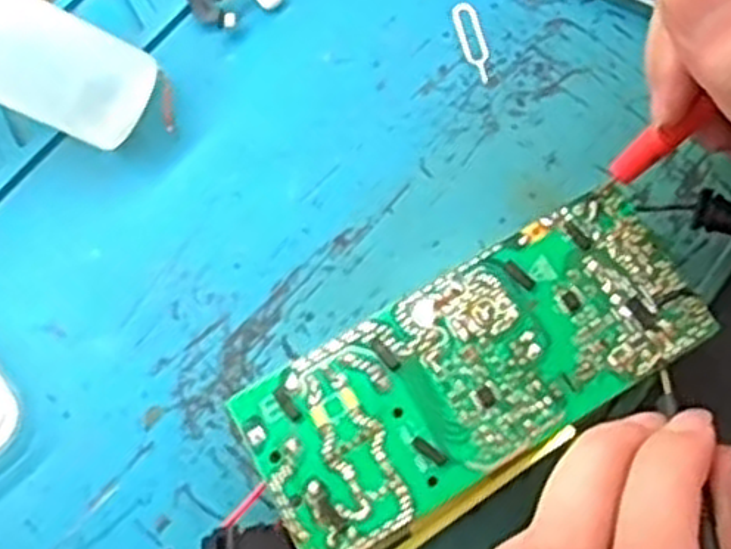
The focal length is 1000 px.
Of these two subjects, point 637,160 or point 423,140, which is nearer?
point 637,160

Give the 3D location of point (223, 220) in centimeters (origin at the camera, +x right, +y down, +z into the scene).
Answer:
(-4.7, -1.9, 34.0)

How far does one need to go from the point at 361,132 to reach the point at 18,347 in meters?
0.131

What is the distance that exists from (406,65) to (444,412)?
0.127 meters

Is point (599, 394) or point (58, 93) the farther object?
point (58, 93)

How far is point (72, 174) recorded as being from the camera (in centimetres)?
35.1

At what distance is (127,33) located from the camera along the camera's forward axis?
0.363 meters

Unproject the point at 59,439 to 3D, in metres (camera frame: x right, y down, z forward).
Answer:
(-0.094, 0.050, 0.327)

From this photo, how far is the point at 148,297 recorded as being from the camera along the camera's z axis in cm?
33.7

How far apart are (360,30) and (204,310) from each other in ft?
0.371

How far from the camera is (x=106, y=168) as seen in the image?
1.146 feet

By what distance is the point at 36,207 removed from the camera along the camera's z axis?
0.349m

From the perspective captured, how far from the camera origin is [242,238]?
1.108 feet

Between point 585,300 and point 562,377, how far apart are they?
0.078ft

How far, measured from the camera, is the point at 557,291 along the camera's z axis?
29.5 cm

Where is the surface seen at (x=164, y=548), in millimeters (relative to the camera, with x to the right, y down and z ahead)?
(-59, 80, 313)

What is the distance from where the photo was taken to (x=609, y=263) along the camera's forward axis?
11.66 inches

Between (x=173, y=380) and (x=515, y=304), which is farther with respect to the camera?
(x=173, y=380)

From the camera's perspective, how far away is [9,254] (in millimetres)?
345

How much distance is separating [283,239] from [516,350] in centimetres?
9.0

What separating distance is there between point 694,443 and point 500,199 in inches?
4.53
